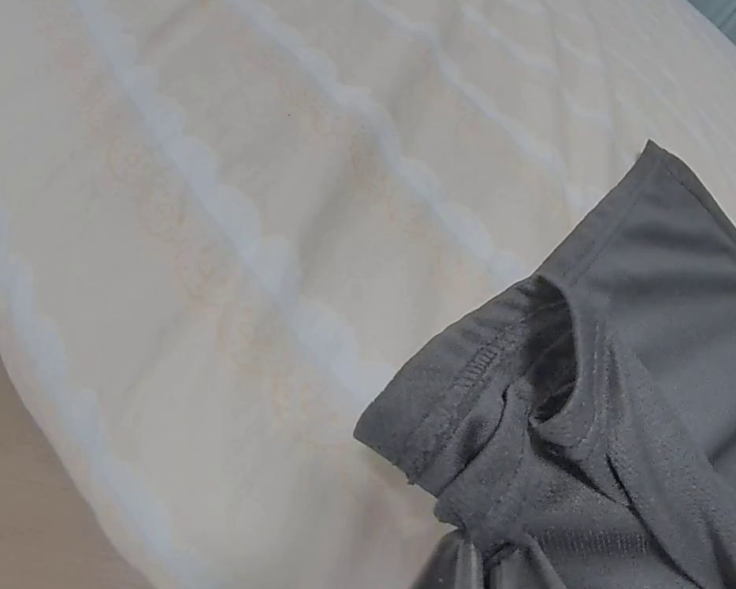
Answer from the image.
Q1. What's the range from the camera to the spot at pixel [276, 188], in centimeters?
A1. 15.5 centimeters

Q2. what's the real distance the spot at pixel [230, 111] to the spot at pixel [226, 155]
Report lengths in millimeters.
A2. 26 millimeters

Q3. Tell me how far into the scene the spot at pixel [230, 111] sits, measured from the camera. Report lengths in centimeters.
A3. 16.8 centimeters

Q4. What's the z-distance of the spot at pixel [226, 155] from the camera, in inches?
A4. 6.2 inches

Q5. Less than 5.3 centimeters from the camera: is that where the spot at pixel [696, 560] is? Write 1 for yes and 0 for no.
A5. 0

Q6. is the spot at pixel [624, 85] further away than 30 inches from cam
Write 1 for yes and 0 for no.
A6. 0

